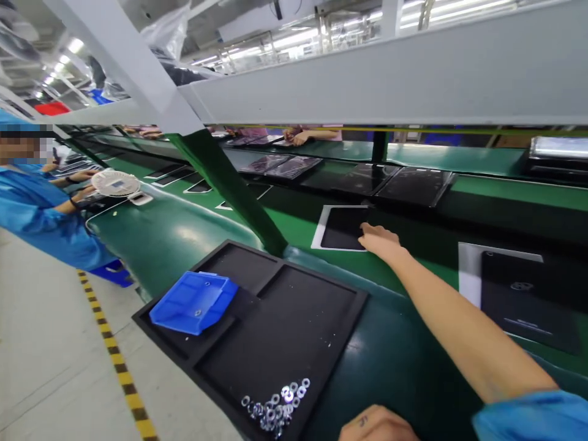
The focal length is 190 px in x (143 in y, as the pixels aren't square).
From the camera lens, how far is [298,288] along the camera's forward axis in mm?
430

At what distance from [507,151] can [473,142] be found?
30.5 cm

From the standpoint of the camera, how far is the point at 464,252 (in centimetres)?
41.0

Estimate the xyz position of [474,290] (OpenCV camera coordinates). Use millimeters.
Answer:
(368, 190, 348)

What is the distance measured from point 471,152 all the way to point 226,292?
2591mm

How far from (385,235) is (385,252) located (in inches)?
2.75

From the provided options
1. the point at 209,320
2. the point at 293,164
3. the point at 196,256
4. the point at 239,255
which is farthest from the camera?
the point at 293,164

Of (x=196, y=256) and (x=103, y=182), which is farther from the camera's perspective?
(x=103, y=182)

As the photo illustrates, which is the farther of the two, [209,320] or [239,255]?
[239,255]

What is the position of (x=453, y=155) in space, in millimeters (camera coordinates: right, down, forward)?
(1709, -933, 1835)

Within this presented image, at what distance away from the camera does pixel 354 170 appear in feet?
2.527

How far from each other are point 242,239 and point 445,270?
0.546 m

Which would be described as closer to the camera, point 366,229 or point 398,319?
point 398,319

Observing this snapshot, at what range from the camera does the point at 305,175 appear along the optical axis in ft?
2.815

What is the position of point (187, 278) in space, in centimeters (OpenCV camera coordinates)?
(-24.7, 18.2, 48.8)

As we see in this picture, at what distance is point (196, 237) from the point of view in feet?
2.257

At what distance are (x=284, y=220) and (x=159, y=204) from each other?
670 millimetres

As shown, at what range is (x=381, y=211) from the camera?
56.0cm

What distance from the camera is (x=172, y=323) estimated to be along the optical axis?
0.430 m

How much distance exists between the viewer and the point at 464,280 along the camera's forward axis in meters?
0.365

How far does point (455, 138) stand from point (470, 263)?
7.348 feet

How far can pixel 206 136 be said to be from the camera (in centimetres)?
28.3

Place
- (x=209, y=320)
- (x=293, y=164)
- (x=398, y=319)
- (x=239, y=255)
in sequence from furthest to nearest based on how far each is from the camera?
(x=293, y=164), (x=239, y=255), (x=209, y=320), (x=398, y=319)
